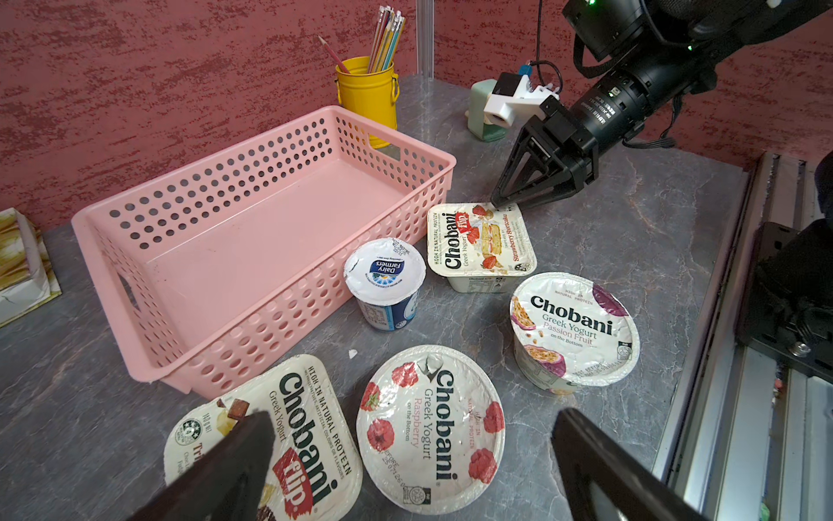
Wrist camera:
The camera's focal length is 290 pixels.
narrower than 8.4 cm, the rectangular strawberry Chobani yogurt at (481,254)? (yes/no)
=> No.
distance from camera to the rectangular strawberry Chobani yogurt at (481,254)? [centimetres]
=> 30.9
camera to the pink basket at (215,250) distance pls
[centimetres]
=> 37.5
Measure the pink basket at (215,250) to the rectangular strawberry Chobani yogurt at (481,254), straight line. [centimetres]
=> 33.3
